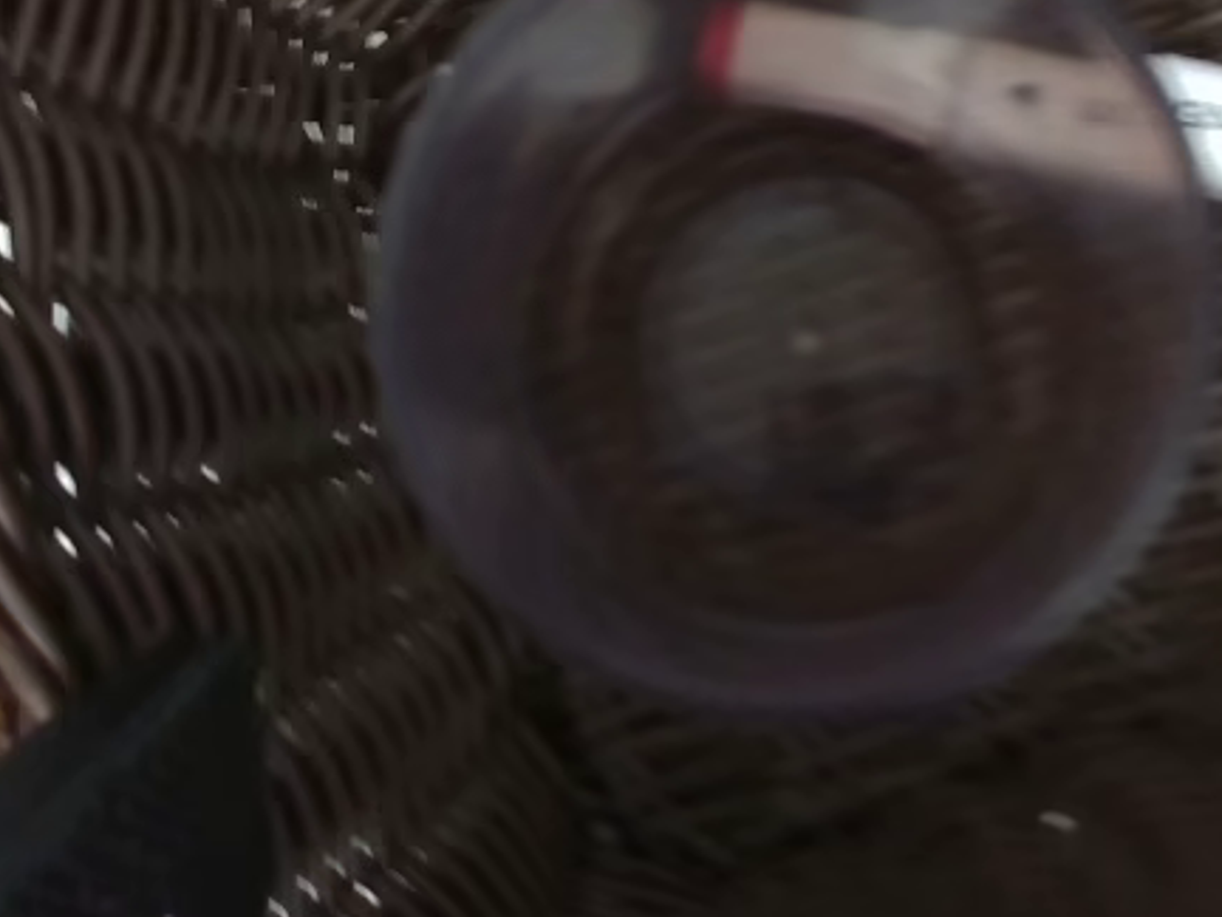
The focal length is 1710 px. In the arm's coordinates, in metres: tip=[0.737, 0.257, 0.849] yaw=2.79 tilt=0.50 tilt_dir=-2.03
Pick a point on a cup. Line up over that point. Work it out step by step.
Cup: pixel (793, 295)
Where the gripper would land: (784, 649)
Gap right in the picture ≈ 0.009 m
Gap up in the picture ≈ 0.037 m
Picture right, in the arm's axes = (cos(yaw), sin(yaw)) = (cos(2.79), sin(2.79)) = (-0.939, 0.344)
Picture up, in the arm's axes = (-sin(yaw), cos(yaw)) = (-0.344, -0.939)
Move = gap right · picture right + gap up · picture up = 0.009 · (-0.939, 0.344) + 0.037 · (-0.344, -0.939) = (-0.021, -0.032) m
Goal = tip + move = (0.737, 0.257) + (-0.021, -0.032) = (0.716, 0.225) m
Distance to move = √((-0.021)² + (-0.032)²) = 0.038 m
Lined up already (within 0.02 m)? 0.038 ≥ 0.02, so no
